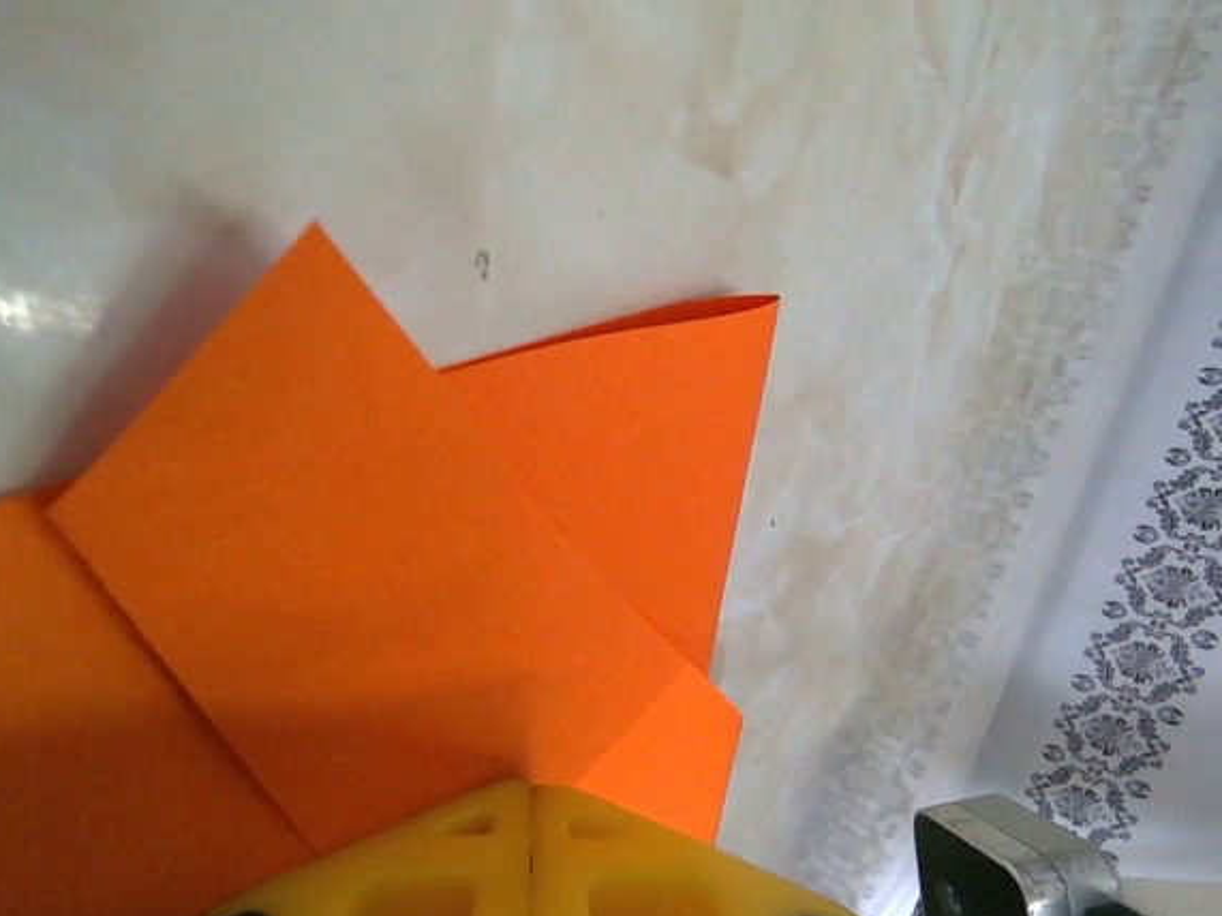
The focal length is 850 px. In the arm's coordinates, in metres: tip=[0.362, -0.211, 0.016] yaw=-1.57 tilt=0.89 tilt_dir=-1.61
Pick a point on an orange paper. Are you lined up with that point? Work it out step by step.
Orange paper: at (54, 814)
Spot straight below the gripper: (507, 813)
Error right in the picture ≈ -0.042 m
Error up in the picture ≈ 0.034 m
Picture right, in the arm's axes = (cos(yaw), sin(yaw)) = (cos(-1.57), sin(-1.57)) = (0.001, -1.000)
Picture up, in the arm's axes = (-sin(yaw), cos(yaw)) = (1.000, 0.001)
Move = error right × picture right + error up × picture up = -0.042 × (0.001, -1.000) + 0.034 × (1.000, 0.001) = (0.034, 0.042) m
New position = tip + move = (0.362, -0.211) + (0.034, 0.042) = (0.396, -0.169) m
Length of the move = √(0.034² + 0.042²) = 0.054 m
Lined up (within 0.02 m)? 0.054 ≥ 0.02, so no
